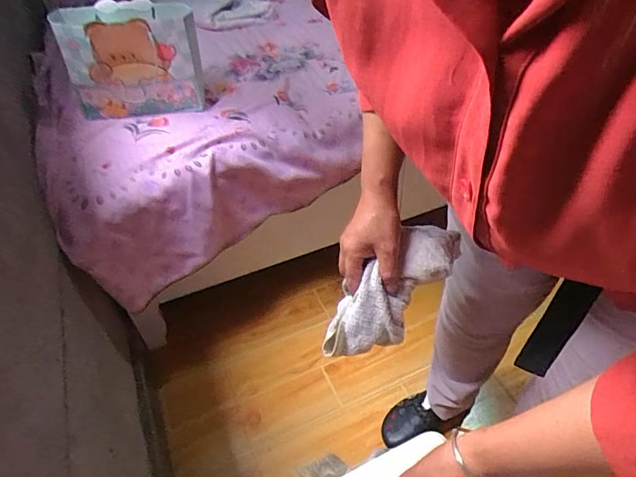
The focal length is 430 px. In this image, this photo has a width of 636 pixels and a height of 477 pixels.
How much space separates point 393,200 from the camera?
1.614ft

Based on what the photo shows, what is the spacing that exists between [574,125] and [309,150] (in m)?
0.761

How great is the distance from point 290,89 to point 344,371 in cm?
70.7

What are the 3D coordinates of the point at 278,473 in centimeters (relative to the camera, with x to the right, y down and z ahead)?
(-8.3, 50.1, 92.9)

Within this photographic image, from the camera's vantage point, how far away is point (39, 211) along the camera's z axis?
0.671m

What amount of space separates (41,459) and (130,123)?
60.1 centimetres

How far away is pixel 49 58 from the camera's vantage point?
103.7 cm

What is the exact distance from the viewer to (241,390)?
106.7 cm

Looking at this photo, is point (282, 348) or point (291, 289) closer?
point (282, 348)

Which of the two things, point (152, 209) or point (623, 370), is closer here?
point (623, 370)

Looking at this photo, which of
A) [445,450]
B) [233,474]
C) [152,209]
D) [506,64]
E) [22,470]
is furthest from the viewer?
[233,474]

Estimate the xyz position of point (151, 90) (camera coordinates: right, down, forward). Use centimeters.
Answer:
(-32.7, -29.2, 85.6)

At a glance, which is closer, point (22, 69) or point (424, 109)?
point (424, 109)

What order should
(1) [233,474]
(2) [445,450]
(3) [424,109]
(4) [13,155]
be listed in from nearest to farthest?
(3) [424,109], (2) [445,450], (4) [13,155], (1) [233,474]

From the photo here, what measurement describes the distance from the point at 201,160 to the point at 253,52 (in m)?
0.541

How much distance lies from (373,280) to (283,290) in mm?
814

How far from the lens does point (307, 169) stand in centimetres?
91.3

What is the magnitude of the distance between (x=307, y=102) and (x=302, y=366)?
65.6 centimetres

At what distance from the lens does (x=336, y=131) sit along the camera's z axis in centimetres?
93.6

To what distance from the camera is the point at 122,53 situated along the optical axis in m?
0.788

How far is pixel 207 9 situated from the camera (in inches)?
64.71

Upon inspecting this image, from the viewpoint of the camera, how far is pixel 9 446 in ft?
1.362

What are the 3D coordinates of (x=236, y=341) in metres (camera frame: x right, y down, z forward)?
(-0.220, 0.277, 1.172)
